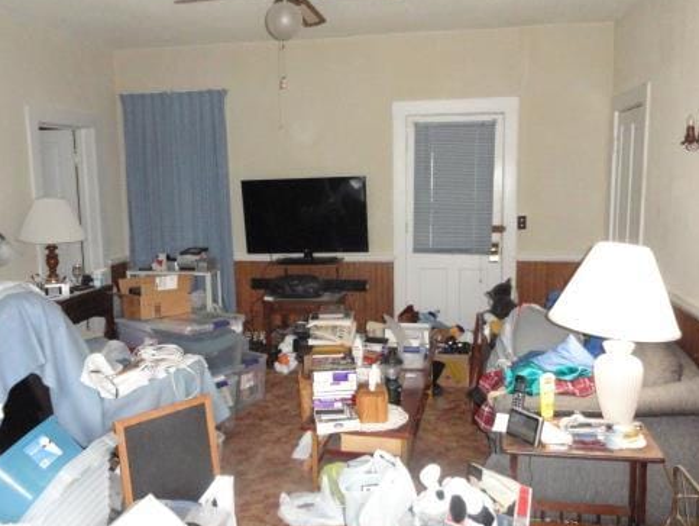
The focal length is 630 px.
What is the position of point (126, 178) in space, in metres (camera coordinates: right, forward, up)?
(-1.94, 5.44, 0.73)

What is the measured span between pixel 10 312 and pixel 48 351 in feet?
0.70

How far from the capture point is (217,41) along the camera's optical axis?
5.11 m

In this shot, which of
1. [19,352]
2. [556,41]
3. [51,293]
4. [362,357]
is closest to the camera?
[19,352]

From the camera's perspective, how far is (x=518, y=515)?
2133 mm

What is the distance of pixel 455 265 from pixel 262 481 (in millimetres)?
2674

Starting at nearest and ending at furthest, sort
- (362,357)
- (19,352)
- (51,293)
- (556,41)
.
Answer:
(19,352)
(362,357)
(51,293)
(556,41)

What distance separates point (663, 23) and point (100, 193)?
13.7ft

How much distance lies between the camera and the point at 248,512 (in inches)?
112

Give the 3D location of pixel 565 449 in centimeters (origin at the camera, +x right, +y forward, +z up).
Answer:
(74, 219, -64)

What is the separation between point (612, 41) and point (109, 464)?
4.44 metres

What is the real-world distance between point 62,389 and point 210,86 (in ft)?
11.2

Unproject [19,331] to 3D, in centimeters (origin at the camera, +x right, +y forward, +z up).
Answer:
(-131, 247, -27)

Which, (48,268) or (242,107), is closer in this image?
(48,268)

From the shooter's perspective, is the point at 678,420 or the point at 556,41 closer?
the point at 678,420

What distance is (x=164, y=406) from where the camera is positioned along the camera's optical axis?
272 centimetres

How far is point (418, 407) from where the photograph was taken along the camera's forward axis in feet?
10.3

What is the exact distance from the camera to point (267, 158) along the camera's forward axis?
5.34 m

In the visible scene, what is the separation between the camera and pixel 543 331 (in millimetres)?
3511

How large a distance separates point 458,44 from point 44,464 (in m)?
4.14

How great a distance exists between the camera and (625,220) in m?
4.38

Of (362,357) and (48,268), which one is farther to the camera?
(48,268)

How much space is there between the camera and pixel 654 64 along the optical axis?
3770 millimetres
